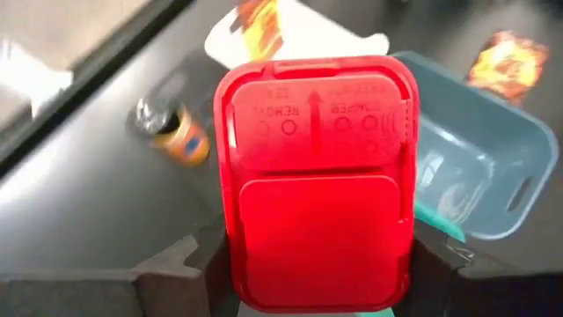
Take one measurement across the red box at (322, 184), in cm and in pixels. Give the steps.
Real size ≈ 4.7 cm
Edge pixels: (222, 187), (415, 183)
Size in pixels = √((415 − 222)² + (187 − 183)²) = 193 px
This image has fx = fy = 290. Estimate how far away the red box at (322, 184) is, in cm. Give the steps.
Depth = focal length × real size ÷ size in pixels = 290 × 4.7 ÷ 193 = 7.1 cm
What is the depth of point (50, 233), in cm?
38.0
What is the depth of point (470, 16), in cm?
43.8
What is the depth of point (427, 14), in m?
0.45
